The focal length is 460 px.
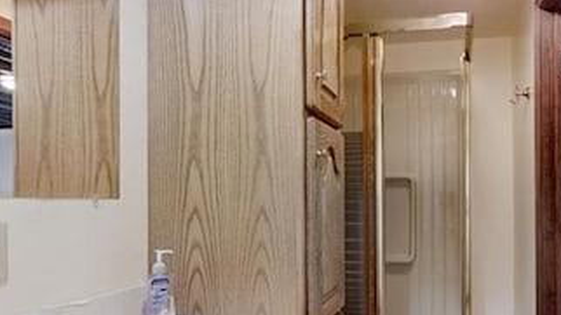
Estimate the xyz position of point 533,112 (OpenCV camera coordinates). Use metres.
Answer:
(1.12, -0.21, 1.90)

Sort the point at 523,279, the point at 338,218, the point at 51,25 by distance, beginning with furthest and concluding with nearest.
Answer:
the point at 523,279, the point at 338,218, the point at 51,25

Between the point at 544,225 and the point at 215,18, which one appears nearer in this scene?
the point at 215,18

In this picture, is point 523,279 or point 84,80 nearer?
point 84,80

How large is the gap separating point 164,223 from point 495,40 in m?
2.29

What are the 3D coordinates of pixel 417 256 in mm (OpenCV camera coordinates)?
(824, 597, 2648)

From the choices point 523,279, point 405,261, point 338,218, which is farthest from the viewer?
point 405,261

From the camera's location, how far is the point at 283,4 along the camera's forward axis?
55.5 inches

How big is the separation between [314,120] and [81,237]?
68cm

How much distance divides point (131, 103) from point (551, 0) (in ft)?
5.30

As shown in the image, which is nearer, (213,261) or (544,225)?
(213,261)

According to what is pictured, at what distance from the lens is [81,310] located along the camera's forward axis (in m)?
1.21

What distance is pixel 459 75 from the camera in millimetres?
2369

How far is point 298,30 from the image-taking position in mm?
1394

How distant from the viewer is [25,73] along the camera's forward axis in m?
1.23

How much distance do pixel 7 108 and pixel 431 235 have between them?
215 cm

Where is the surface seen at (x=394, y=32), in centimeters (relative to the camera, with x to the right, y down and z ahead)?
(54, -58, 216)

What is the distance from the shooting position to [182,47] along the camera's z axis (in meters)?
1.50

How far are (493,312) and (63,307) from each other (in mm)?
2384

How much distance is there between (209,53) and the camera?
1.47 m

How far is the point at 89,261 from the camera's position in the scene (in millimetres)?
1263

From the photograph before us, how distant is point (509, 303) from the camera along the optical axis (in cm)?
258

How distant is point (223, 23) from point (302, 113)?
0.36m
